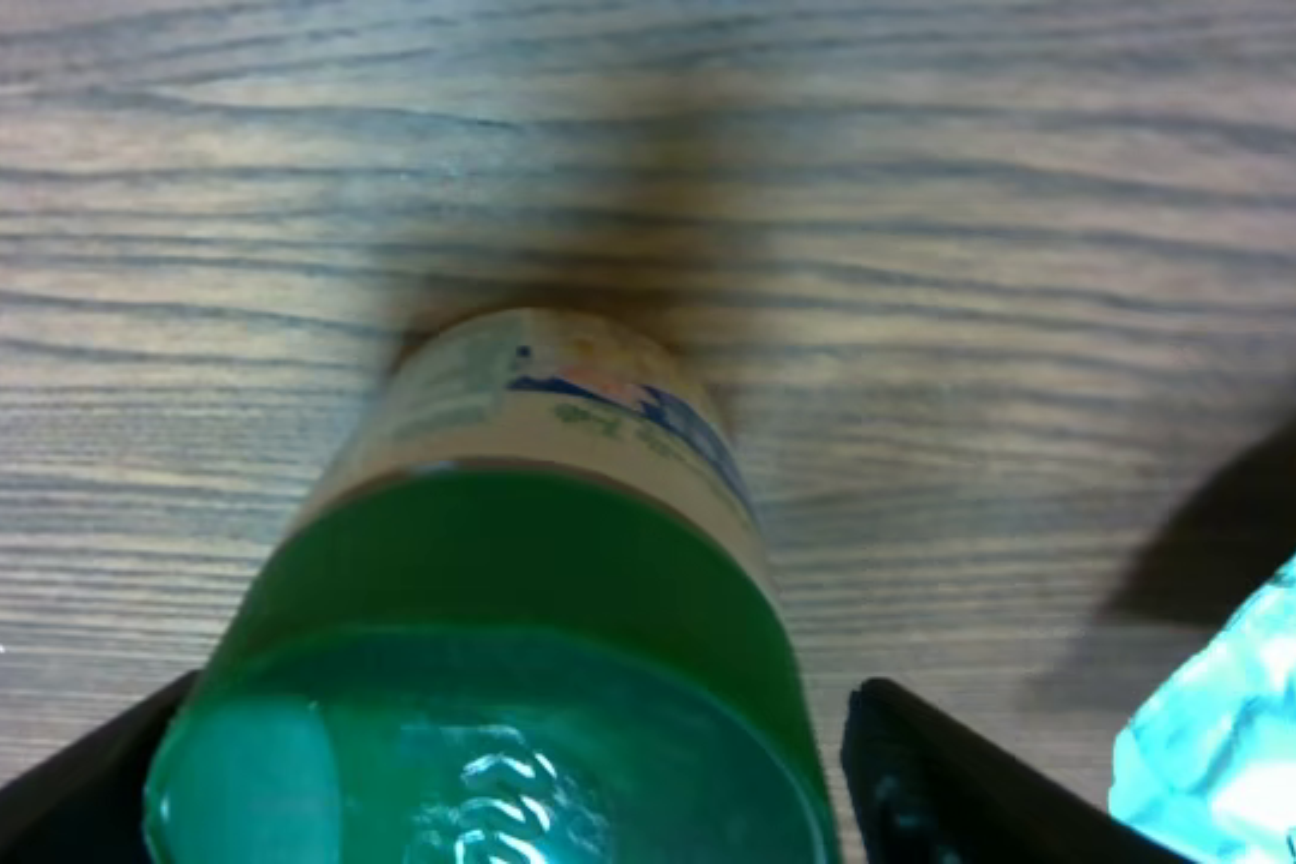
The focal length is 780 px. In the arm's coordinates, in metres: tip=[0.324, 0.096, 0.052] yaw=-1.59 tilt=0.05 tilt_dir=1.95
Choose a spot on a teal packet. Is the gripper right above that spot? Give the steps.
Teal packet: at (1251, 709)
Going straight down, the gripper lands at: (562, 475)
Gap right in the image ≈ 0.112 m
Gap up in the image ≈ -0.022 m
Image right, in the arm's axes = (cos(yaw), sin(yaw)) = (cos(-1.59), sin(-1.59)) = (-0.019, -1.000)
Image up, in the arm's axes = (-sin(yaw), cos(yaw)) = (1.000, -0.019)
Move = gap right * image right + gap up * image up = 0.112 * (-0.019, -1.000) + (-0.022) * (1.000, -0.019) = (-0.024, -0.112) m
New position = tip + move = (0.324, 0.096) + (-0.024, -0.112) = (0.300, -0.016) m
Distance to move = sqrt((-0.024)^2 + (-0.112)^2) = 0.115 m
Lined up (within 0.02 m)? 0.115 >= 0.02, so no
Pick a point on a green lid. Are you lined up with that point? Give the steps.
Green lid: at (507, 649)
Going straight down, the gripper lands at: (562, 475)
Gap right in the image ≈ -0.003 m
Gap up in the image ≈ 0.027 m, after correcting for the viewing angle (in raw pixels, the point is below the landing spot)
Image right, in the arm's axes = (cos(yaw), sin(yaw)) = (cos(-1.59), sin(-1.59)) = (-0.019, -1.000)
Image up, in the arm's axes = (-sin(yaw), cos(yaw)) = (1.000, -0.019)
Move = gap right * image right + gap up * image up = -0.003 * (-0.019, -1.000) + 0.027 * (1.000, -0.019) = (0.027, 0.002) m
New position = tip + move = (0.324, 0.096) + (0.027, 0.002) = (0.351, 0.098) m
Distance to move = sqrt(0.027^2 + 0.002^2) = 0.027 m
Lined up (within 0.02 m)? 0.027 >= 0.02, so no
